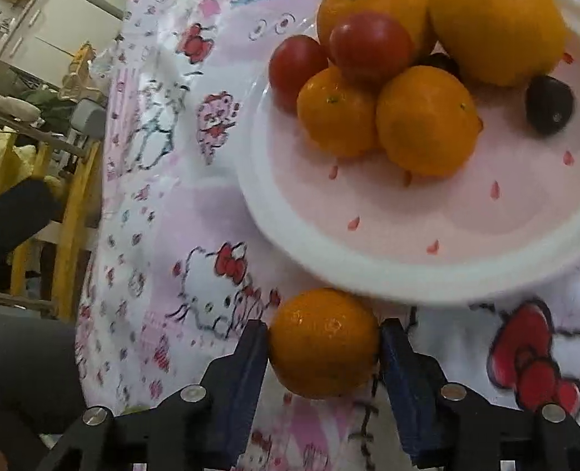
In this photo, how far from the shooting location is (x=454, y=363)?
11.8 centimetres

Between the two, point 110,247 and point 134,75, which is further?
point 134,75

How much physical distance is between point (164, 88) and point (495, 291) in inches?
10.84

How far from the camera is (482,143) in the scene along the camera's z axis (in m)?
0.130

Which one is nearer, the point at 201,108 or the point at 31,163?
the point at 201,108

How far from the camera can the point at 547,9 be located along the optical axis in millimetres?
87

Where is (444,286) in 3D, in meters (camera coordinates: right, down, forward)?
(0.048, 0.016, 0.099)

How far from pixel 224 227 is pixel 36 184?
4.55 inches

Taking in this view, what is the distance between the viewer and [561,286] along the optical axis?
0.096m

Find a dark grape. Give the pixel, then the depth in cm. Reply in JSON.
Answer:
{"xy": [550, 103], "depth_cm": 10.2}

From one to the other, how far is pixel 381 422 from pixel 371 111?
131mm

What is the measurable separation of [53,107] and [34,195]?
2.263 m

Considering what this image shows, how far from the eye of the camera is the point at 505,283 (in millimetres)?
87

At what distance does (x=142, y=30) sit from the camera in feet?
1.105

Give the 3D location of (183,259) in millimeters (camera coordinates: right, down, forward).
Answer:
(-65, 14, 203)

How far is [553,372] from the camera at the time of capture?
0.303 ft

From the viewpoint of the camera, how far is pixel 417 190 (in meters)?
0.140

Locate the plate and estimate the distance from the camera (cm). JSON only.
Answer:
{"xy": [449, 273], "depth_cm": 10.3}

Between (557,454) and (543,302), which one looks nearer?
(557,454)
